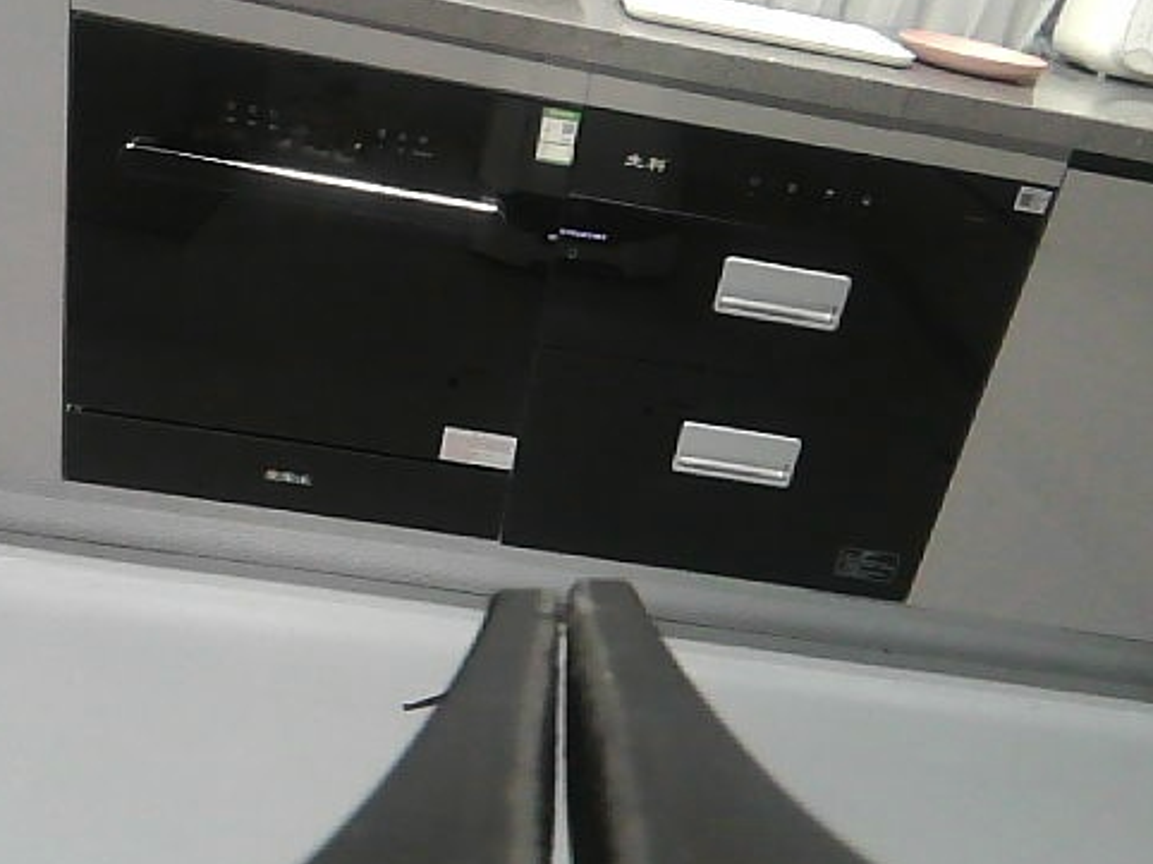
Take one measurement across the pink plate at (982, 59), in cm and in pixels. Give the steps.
True size ≈ 18.1 cm
Endpoints: (903, 44), (1041, 71)
Size in the image = √((1041 - 903)² + (71 - 44)²) = 141 px
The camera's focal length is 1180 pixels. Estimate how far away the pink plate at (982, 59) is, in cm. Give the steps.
Distance = focal length × true size / size in the image = 1180 × 18.1 / 141 = 151.5 cm
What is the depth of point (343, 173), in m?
1.42
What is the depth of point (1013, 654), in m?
1.77
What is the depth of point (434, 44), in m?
1.36
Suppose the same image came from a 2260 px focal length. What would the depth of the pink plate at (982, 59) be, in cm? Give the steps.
Distance = focal length × true size / size in the image = 2260 × 18.1 / 141 = 290.1 cm
